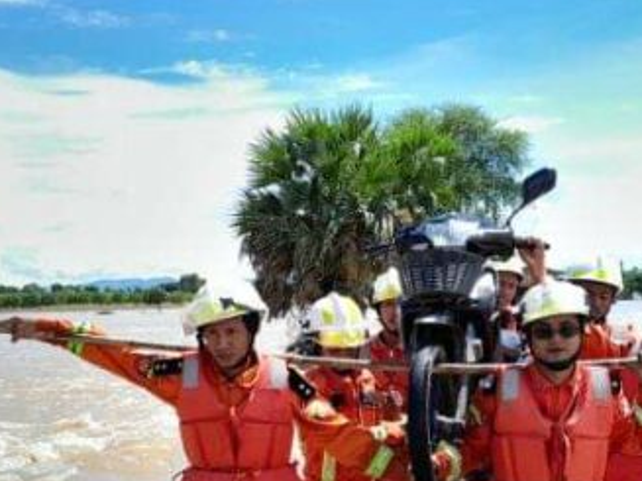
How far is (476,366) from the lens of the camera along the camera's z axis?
497 centimetres

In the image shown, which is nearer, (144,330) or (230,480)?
(230,480)

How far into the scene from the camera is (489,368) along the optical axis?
4.98 m

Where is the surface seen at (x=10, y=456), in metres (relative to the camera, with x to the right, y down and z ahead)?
(-3.86, 2.69, 14.38)

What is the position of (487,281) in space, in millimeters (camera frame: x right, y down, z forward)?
(855, 213, 5956)

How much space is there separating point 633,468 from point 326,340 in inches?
67.2

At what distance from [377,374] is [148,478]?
694 cm

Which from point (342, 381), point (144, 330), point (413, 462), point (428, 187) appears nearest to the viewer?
point (413, 462)

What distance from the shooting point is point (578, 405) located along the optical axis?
190 inches

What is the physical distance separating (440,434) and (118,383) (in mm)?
23034

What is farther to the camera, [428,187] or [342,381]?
[428,187]

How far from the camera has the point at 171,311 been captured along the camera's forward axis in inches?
2994

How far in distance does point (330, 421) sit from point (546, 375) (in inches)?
36.9

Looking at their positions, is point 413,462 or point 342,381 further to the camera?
point 342,381

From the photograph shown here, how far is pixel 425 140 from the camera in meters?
14.3

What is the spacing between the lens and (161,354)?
206 inches

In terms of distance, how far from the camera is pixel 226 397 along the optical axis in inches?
196

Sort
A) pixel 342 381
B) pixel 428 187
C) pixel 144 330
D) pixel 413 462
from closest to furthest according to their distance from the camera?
pixel 413 462 → pixel 342 381 → pixel 428 187 → pixel 144 330

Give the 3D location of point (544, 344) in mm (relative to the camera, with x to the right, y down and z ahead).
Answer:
(936, 435, 4833)

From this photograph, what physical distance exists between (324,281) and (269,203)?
3.93 feet

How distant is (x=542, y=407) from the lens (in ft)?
15.8

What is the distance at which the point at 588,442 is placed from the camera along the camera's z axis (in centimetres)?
479

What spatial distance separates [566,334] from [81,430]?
13.3 m
